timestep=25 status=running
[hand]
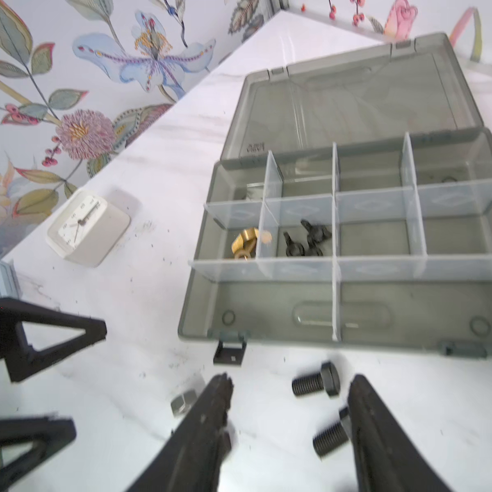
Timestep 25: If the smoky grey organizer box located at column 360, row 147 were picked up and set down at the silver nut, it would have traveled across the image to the left.
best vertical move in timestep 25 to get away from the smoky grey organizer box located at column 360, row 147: down
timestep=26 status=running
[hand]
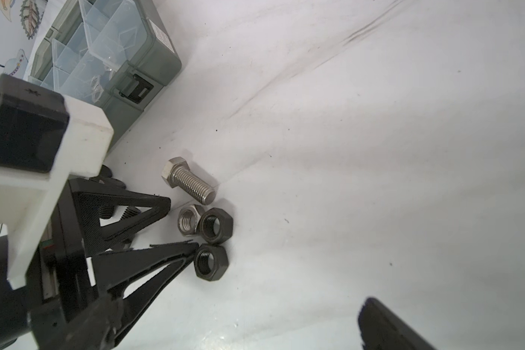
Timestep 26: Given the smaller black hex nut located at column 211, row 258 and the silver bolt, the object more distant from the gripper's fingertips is the silver bolt.
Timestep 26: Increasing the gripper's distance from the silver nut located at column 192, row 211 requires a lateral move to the right.
